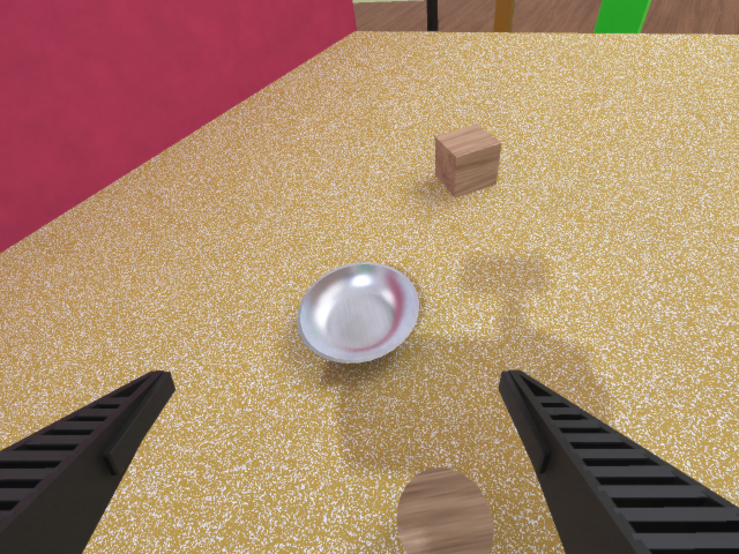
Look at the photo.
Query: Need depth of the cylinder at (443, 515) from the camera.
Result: 18.0 cm
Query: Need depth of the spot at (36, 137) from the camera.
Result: 47.7 cm
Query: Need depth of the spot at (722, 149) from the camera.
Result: 39.8 cm
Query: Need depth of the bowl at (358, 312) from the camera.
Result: 32.1 cm
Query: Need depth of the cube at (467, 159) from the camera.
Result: 38.0 cm
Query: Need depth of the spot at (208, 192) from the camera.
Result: 50.5 cm
